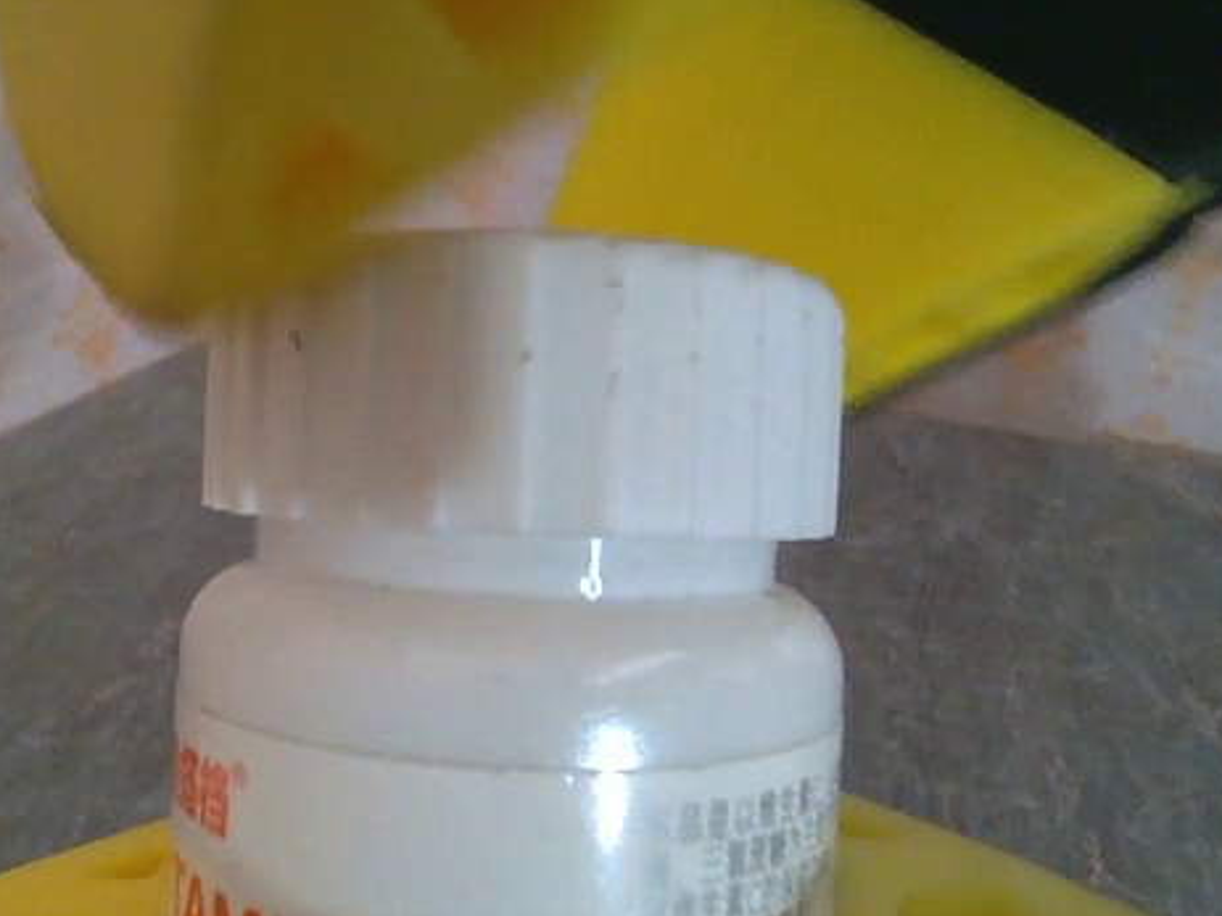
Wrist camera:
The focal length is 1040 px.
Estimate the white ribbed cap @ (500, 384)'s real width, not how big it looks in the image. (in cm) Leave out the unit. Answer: 1.7
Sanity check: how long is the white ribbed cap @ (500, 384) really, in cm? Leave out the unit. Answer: 4.1
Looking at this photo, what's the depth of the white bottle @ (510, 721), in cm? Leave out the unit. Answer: 5.5
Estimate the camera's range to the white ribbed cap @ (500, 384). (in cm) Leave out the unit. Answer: 5.7
